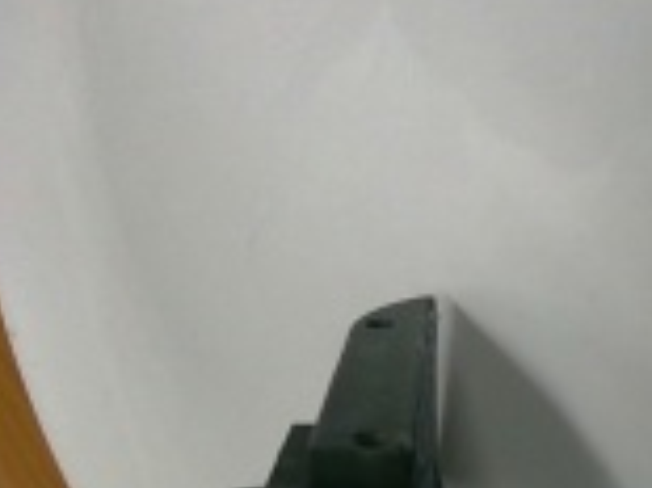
Q: the depth at the point at x=578, y=317?
A: 0.125 metres
B: 0.085 metres
C: 0.184 metres
D: 0.271 metres
A: B
Q: how far apart the point at x=199, y=6 and the point at x=229, y=347
A: 0.061 metres
B: 0.237 metres
C: 0.031 metres
D: 0.120 metres
A: A
Q: Which one is closer up, the point at x=229, y=347 or the point at x=368, y=115?
A: the point at x=229, y=347
B: the point at x=368, y=115
A: B
Q: From where this photo was taken, how far away is the point at x=178, y=464?
A: 0.771 metres
B: 0.165 metres
C: 1.667 metres
D: 0.357 metres
A: B
Q: Can you estimate how far the point at x=368, y=115 is from the point at x=10, y=225?
A: 0.205 metres
B: 0.103 metres
C: 0.052 metres
A: B
Q: Depth reading at the point at x=199, y=6?
A: 0.420 metres
B: 0.269 metres
C: 0.655 metres
D: 0.173 metres
A: D
Q: Give me the depth of the point at x=10, y=225.
A: 0.335 metres
B: 0.120 metres
C: 0.200 metres
A: C
